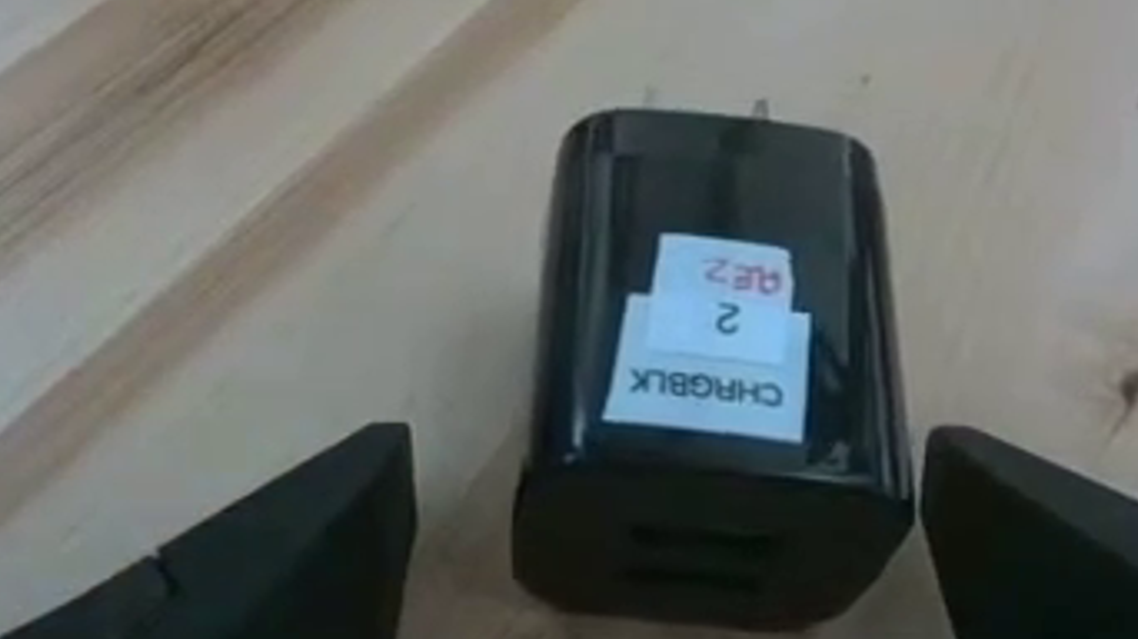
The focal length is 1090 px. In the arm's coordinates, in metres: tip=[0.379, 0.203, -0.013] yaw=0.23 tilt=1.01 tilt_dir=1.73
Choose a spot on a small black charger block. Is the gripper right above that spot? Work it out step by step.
Small black charger block: at (707, 377)
Where the gripper would land: (677, 466)
Offset right in the image ~ -0.002 m
Offset up in the image ~ -0.005 m (measured parallel to the ground, though from here the point appears above the landing spot)
Image right, in the arm's axes = (cos(yaw), sin(yaw)) = (cos(0.23), sin(0.23)) = (0.974, 0.228)
Image up, in the arm's axes = (-sin(yaw), cos(yaw)) = (-0.228, 0.974)
Move = offset right * image right + offset up * image up = -0.002 * (0.974, 0.228) + (-0.005) * (-0.228, 0.974) = (-0.001, -0.005) m
New position = tip + move = (0.379, 0.203) + (-0.001, -0.005) = (0.378, 0.198) m
Length of the move = sqrt((-0.001)**2 + (-0.005)**2) = 0.005 m
Lined up (within 0.02 m)? 0.005 < 0.02, so yes
